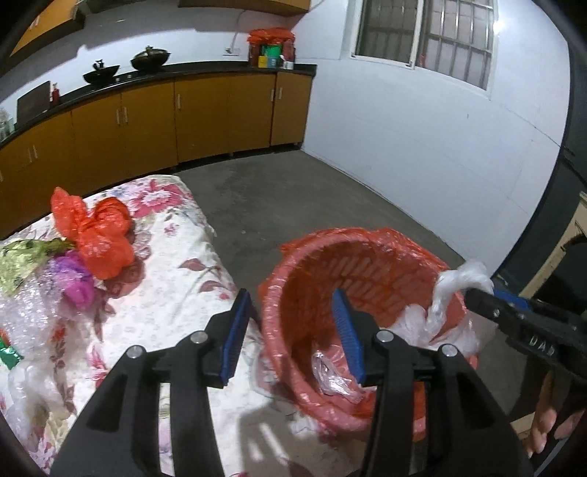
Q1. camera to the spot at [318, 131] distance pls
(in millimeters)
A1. Close to 1810mm.

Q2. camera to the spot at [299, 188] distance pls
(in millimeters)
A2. Close to 1477mm.

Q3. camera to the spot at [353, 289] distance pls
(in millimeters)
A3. Close to 376mm.

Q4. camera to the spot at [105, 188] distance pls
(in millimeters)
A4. Close to 1182mm.

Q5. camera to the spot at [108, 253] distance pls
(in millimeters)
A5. Close to 179mm.

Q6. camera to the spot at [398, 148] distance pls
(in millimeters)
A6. Close to 1276mm.

